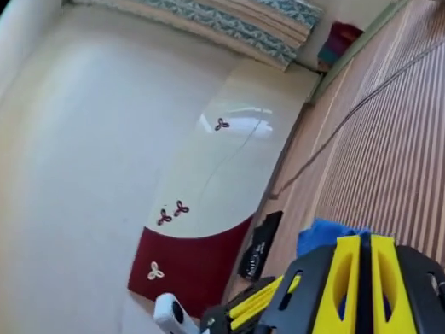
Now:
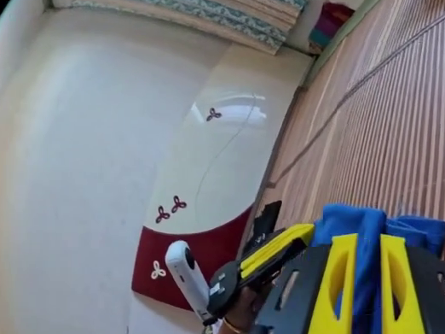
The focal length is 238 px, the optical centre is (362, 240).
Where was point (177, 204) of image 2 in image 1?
[180, 208]
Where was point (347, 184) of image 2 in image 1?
[346, 194]
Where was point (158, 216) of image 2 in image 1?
[160, 218]
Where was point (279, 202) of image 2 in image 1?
[280, 212]
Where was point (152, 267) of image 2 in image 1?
[149, 268]
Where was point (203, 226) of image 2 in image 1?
[204, 232]
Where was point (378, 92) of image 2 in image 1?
[379, 110]
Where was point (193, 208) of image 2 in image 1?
[196, 214]
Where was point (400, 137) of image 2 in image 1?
[397, 150]
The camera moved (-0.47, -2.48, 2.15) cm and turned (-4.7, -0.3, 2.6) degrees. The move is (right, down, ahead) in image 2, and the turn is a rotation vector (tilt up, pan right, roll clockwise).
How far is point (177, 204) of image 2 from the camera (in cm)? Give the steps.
In image 1: (180, 208)
Lens distortion: too large to triangulate
Depth: about 115.0 cm
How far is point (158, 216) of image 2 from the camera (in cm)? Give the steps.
In image 1: (160, 218)
Lens distortion: too large to triangulate
Depth: about 109.5 cm
